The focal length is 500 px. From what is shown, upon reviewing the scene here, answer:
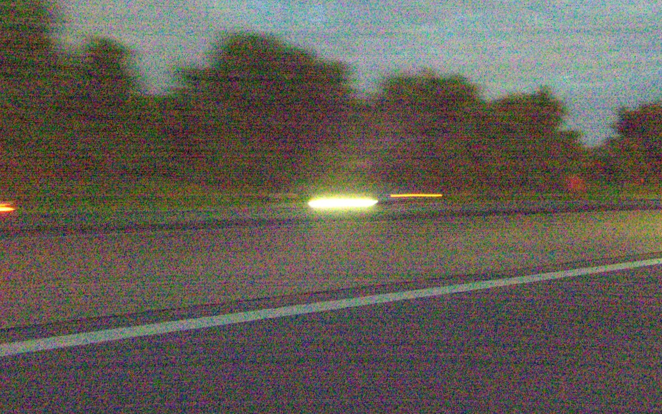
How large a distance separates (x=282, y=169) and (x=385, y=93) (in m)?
9.85

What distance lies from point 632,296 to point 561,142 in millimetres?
40565

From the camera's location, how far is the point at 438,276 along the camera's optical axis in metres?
6.88

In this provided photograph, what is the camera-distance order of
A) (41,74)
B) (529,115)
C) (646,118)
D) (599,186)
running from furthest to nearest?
(646,118)
(599,186)
(529,115)
(41,74)

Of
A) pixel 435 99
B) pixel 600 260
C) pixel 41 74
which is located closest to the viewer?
pixel 600 260

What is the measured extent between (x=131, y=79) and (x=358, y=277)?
26.2 metres

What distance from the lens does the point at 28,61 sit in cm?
2791

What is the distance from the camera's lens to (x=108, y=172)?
93.1 feet

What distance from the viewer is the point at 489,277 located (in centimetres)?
694

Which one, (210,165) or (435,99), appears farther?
(435,99)

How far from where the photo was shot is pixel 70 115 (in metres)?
28.0

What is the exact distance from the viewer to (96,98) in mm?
29432

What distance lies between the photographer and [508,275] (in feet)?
23.4

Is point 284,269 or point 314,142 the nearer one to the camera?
point 284,269

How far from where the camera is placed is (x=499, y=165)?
39.6 metres

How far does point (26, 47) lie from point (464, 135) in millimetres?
28132

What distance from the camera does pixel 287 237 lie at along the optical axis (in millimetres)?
6134

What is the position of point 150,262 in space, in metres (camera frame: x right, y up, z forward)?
(-1.86, -0.54, 5.41)

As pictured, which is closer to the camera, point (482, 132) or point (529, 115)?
point (482, 132)

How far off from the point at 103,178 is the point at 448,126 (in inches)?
941

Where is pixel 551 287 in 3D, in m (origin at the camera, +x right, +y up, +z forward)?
(2.85, -1.01, 6.40)

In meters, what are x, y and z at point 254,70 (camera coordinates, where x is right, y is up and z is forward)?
(-5.14, 8.88, 34.16)

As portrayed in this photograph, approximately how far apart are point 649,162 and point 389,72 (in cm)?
3328
